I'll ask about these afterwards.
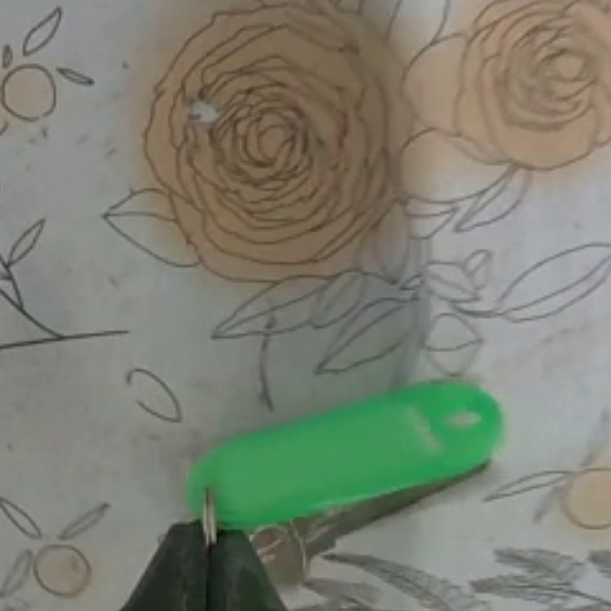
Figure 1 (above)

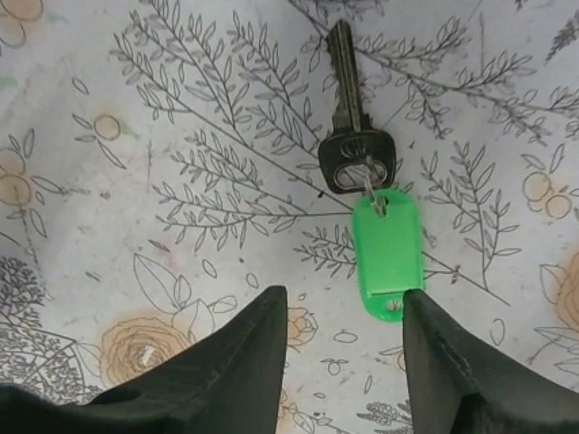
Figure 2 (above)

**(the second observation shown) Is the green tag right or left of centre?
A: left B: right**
B

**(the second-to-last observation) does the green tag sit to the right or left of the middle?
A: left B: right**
B

